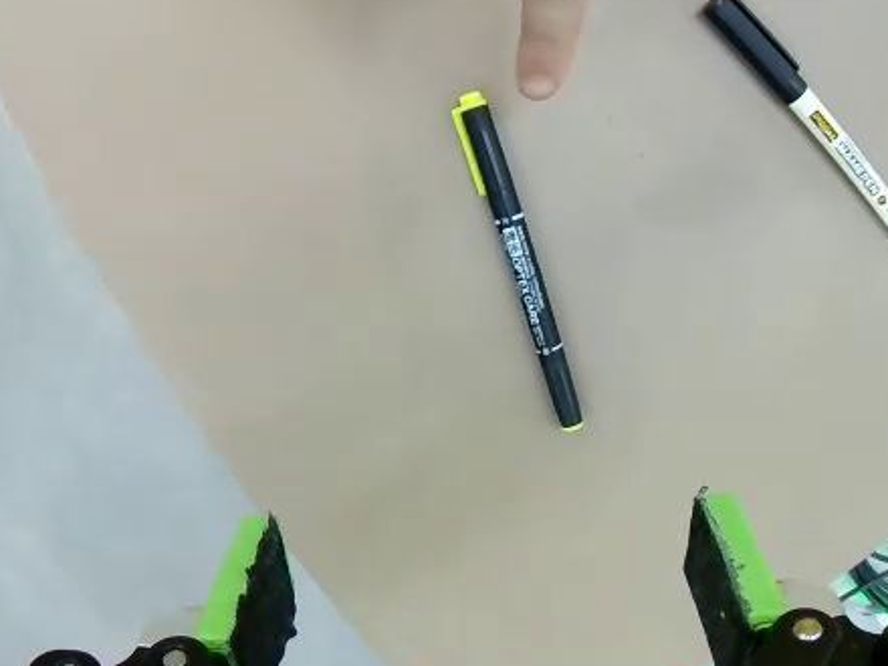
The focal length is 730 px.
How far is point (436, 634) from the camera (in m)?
0.301
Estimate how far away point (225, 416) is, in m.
0.281
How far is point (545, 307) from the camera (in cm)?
27.1
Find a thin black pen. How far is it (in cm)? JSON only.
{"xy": [519, 257], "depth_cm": 26.6}
